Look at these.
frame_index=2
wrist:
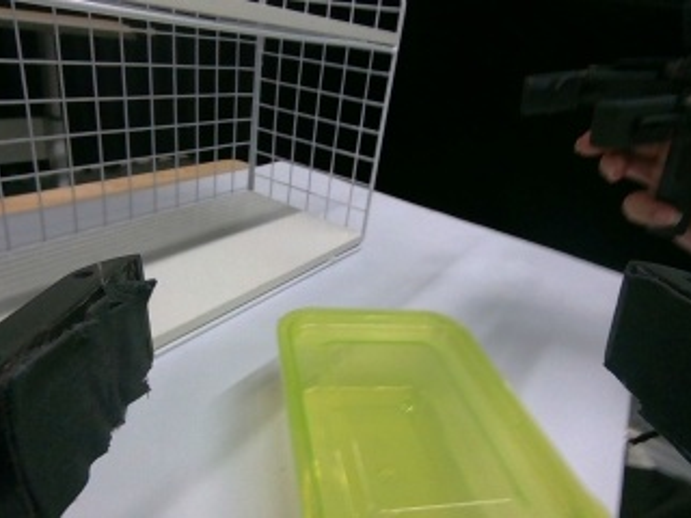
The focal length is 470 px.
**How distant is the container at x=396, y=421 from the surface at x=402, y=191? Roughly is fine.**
562mm

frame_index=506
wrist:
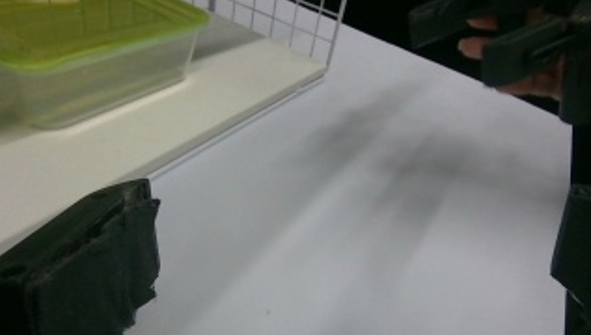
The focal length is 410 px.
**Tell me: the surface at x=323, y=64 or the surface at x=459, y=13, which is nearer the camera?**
The surface at x=459, y=13

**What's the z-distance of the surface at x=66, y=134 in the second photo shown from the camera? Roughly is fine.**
250mm

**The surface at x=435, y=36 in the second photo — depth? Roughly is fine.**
271mm

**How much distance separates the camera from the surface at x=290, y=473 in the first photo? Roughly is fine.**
227mm

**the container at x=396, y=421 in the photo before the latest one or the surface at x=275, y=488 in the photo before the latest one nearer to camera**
The surface at x=275, y=488 in the photo before the latest one

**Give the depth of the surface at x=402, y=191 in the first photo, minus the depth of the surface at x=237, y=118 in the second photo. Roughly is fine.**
476mm

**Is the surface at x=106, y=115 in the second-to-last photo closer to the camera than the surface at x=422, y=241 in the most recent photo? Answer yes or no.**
No

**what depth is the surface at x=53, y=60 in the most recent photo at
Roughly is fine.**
217mm

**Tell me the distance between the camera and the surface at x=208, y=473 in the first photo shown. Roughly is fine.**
218mm

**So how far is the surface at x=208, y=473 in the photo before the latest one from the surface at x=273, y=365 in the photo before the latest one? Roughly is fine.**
87mm

